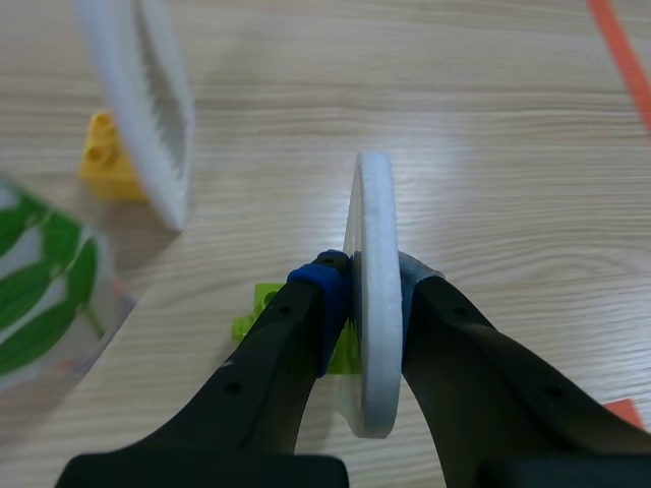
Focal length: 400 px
how much deeper in the frame is the counter at (488, 132) than the yellow brick at (107, 158)
Give it in cm. No need to be exact. 7
Camera distance of pixel (637, 405)? Give it in cm. No need to be exact. 18
Does the gap between the lens and the leaf sheet at (41, 285) exceed 20 cm? Return a boolean. false
Quick one: depth of pixel (378, 312)? Give it in cm. No need to be exact. 10
distance camera pixel (449, 166)
Give it in cm. No need to be exact. 21
